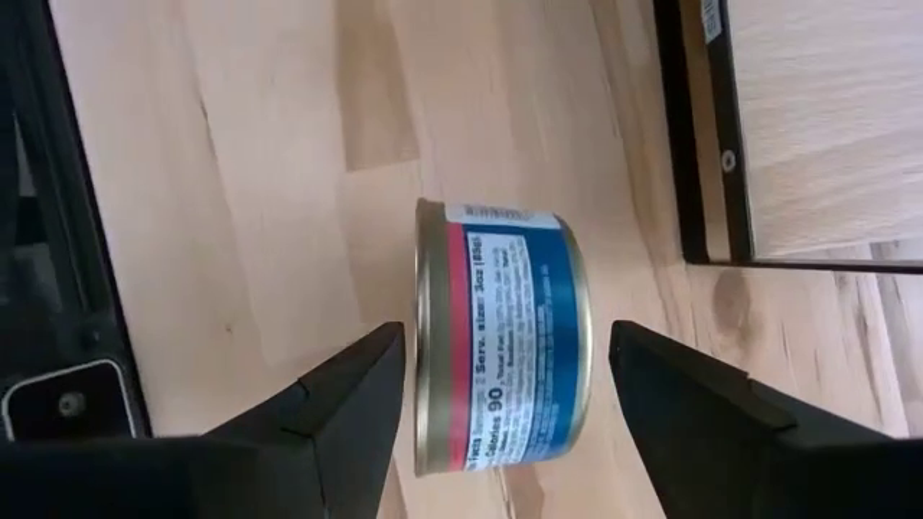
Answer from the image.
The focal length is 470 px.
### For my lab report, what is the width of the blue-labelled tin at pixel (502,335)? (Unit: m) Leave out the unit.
0.043

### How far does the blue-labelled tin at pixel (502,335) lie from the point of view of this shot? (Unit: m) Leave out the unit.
0.112

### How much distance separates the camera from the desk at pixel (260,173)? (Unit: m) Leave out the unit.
0.190

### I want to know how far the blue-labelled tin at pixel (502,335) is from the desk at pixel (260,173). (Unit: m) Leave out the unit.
0.133

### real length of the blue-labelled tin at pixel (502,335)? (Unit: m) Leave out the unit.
0.070

